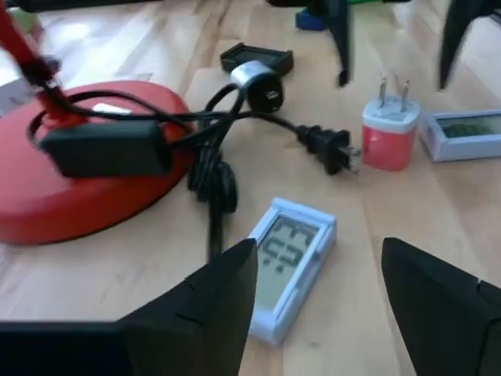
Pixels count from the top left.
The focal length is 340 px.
**left/right + up/down from the tool axis to the pink charger @ (386, 136)
No need to be exact.**
4cm to the right and 2cm up.

**What forward distance along the tool axis separates the fingertips from the pink charger @ (386, 136)? No need to be exact.**
9cm in the pointing direction.

